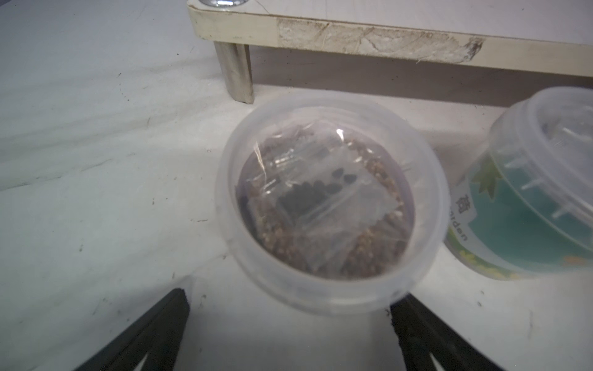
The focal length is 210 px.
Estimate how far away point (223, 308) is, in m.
0.10
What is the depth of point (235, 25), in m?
0.12
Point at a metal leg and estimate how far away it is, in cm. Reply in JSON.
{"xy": [233, 59], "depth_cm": 14.4}
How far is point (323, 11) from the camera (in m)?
0.12
